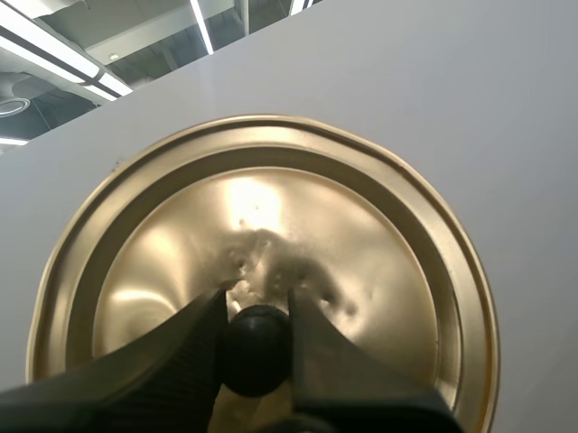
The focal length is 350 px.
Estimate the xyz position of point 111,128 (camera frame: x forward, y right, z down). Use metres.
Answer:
(0.373, -0.197, -0.092)

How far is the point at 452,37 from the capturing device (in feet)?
1.192

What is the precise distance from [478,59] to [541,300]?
246mm

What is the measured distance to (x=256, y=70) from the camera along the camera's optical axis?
1.200 feet

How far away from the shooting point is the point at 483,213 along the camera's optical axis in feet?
1.015

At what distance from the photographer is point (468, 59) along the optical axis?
1.185 ft

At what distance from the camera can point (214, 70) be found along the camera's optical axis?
371 millimetres

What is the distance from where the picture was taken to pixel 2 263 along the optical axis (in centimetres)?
37.5

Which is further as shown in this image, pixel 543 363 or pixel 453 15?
pixel 453 15

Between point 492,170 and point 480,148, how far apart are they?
25 millimetres

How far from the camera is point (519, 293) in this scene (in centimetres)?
28.1

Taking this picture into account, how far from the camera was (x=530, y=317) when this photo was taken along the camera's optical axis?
0.274 meters

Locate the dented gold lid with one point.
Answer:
(263, 225)

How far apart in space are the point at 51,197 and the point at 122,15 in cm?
221.4

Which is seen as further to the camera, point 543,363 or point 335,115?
point 335,115

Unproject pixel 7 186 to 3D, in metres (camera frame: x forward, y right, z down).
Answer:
(0.377, -0.312, -0.030)

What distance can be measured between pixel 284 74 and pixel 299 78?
17 millimetres

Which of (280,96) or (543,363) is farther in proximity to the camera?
(280,96)
